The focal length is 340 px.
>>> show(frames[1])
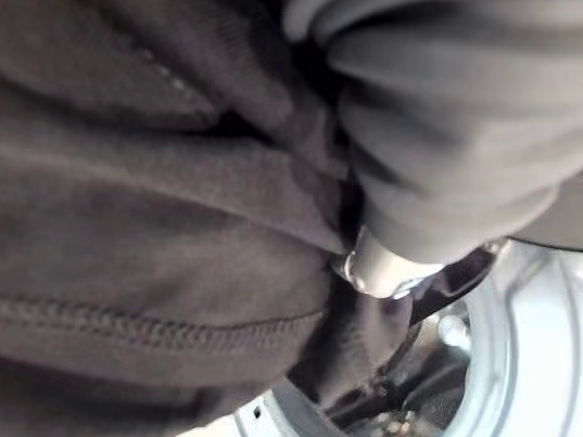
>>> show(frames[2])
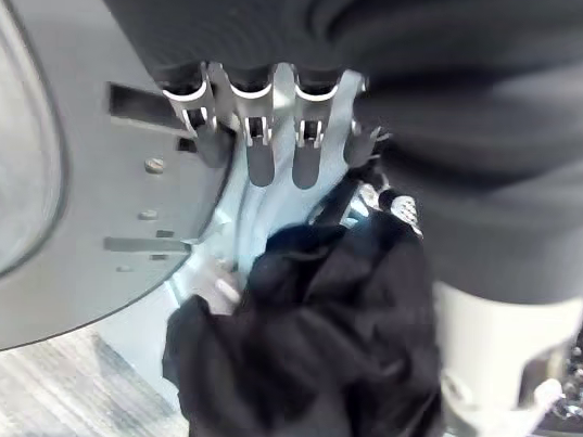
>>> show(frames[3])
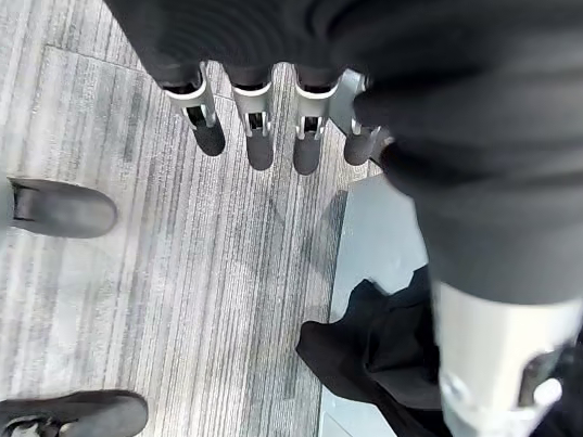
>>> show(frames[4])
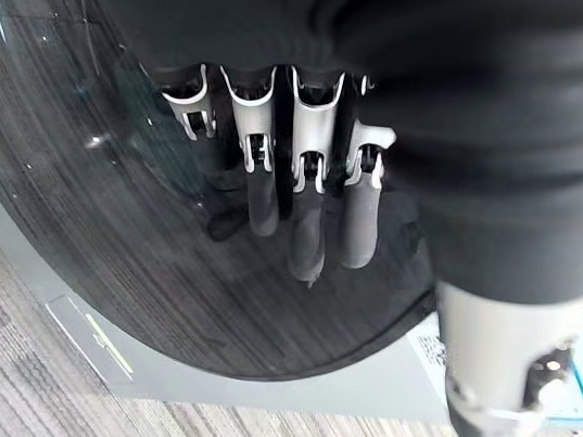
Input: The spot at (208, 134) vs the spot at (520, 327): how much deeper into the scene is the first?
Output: 0.066m
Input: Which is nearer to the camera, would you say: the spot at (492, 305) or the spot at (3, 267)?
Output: The spot at (492, 305)
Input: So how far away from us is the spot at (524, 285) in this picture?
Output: 0.060m
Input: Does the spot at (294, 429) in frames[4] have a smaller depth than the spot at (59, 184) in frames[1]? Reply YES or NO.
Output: NO
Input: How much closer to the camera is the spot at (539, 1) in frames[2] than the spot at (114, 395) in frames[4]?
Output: 0.487m
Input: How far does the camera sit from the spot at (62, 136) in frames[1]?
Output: 0.065m
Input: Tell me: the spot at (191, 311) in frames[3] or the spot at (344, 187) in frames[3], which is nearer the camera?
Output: The spot at (191, 311) in frames[3]
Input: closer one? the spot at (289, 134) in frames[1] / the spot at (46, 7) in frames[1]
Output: The spot at (46, 7) in frames[1]
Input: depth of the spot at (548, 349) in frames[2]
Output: 0.069m
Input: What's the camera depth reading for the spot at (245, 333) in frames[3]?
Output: 0.535m
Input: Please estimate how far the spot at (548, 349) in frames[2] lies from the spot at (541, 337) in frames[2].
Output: 0.004m
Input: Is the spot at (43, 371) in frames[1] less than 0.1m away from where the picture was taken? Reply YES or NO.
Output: YES
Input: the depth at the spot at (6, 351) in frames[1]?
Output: 0.068m
